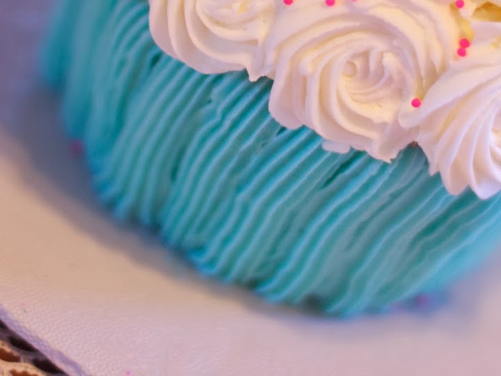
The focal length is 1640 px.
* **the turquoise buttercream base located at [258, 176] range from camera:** 13.5in
